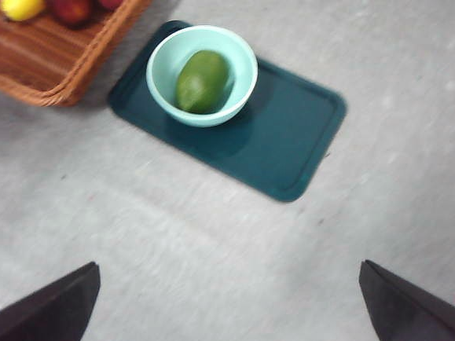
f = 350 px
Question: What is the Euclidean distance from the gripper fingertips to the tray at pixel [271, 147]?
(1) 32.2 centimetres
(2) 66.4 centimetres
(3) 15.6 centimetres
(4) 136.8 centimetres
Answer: 1

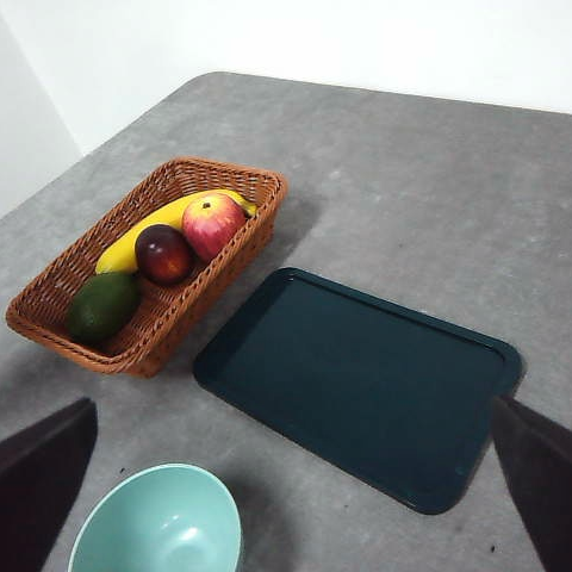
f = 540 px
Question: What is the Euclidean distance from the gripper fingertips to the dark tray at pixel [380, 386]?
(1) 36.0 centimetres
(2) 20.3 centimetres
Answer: 1

